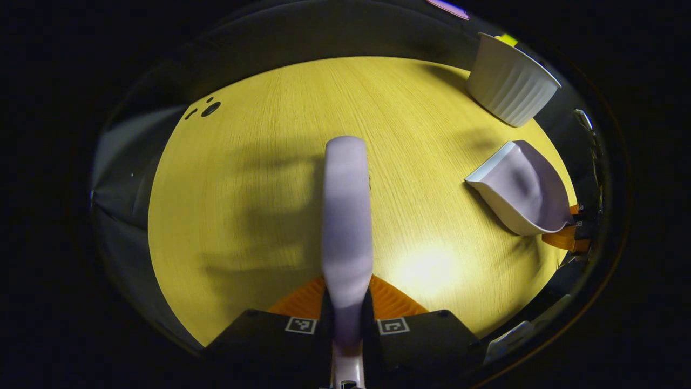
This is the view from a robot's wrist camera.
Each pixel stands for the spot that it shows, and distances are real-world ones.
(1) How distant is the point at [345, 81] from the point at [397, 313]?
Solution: Estimated: 37.3 cm.
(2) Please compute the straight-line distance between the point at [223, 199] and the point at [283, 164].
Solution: Straight line: 9.6 cm.
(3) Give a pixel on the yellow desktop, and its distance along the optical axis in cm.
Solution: [258, 162], 19.9 cm
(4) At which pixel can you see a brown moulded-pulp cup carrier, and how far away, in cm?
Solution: This image doesn't seem to have a brown moulded-pulp cup carrier in it.
